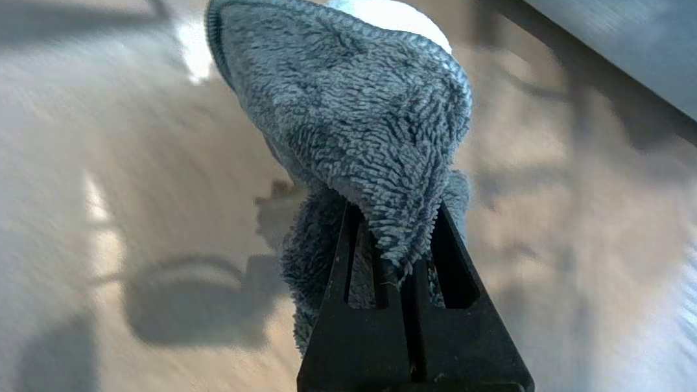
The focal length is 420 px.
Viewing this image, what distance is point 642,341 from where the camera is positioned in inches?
15.58

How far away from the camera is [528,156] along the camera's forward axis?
0.317 meters

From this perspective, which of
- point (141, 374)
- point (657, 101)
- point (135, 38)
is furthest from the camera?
point (657, 101)

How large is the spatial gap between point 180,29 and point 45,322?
0.628ft

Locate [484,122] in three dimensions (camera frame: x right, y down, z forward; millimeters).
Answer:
(98, -53, 302)

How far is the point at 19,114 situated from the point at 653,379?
56.5cm

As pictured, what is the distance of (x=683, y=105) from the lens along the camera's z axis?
1.037ft

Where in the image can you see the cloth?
(356, 103)

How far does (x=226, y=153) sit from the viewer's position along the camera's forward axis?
0.851ft

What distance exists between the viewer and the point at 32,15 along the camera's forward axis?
215mm

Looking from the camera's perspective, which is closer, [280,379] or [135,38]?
[135,38]

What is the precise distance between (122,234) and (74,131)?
0.211 ft

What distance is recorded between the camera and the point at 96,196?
244 mm

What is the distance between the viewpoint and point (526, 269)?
344mm

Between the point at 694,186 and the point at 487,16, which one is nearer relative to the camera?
the point at 487,16

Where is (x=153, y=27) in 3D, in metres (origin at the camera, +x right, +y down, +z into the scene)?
(-0.106, -0.092, 0.232)

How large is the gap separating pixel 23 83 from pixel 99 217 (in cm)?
7.9

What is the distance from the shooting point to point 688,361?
0.420 m
